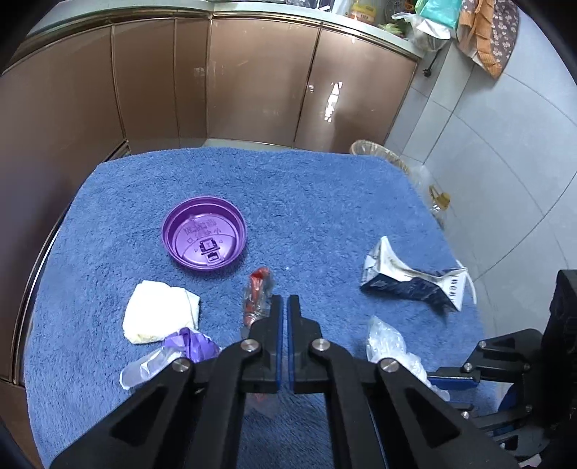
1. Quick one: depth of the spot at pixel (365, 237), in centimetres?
26.4
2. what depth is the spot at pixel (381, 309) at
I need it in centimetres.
21.0
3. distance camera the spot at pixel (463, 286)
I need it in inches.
7.4
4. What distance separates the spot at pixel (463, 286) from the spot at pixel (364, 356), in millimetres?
141
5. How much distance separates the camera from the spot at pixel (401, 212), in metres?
0.307
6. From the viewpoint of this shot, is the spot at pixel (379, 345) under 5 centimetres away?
No
